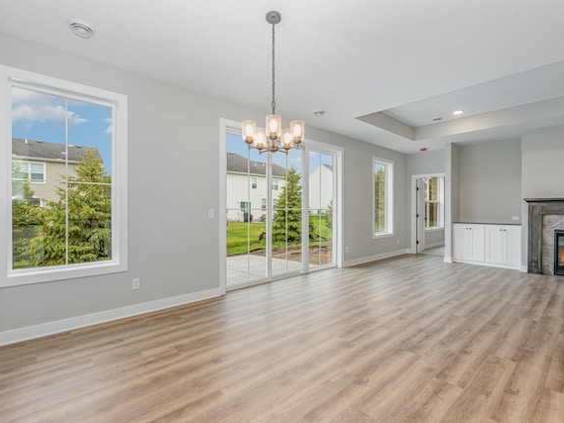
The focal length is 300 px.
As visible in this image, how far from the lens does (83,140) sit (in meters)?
3.36

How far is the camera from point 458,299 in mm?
4030

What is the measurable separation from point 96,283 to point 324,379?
262cm

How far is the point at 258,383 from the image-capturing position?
2138 millimetres

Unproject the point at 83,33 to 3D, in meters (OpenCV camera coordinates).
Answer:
(-1.78, -1.60, 2.75)

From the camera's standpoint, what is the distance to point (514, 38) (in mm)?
2789

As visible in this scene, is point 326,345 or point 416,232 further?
point 416,232

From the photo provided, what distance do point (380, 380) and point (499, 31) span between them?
3.17 m

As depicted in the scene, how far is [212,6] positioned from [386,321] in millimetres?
3424

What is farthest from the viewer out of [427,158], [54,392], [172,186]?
[427,158]

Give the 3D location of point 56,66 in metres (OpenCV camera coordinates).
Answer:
(-2.26, -1.45, 3.08)

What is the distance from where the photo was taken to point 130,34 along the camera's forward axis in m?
2.81

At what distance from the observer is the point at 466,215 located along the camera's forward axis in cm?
719

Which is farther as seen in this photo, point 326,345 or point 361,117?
point 361,117

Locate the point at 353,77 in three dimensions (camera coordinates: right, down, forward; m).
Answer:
(0.88, -1.64, 3.67)

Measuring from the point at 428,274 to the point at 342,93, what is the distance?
365 cm

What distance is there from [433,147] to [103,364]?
7644 mm

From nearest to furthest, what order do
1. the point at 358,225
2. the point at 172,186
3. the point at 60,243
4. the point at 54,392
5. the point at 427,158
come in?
the point at 54,392
the point at 60,243
the point at 172,186
the point at 358,225
the point at 427,158

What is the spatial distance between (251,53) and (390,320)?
322 cm

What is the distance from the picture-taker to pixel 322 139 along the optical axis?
5884 millimetres

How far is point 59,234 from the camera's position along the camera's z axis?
126 inches

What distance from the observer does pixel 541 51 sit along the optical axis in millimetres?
2996
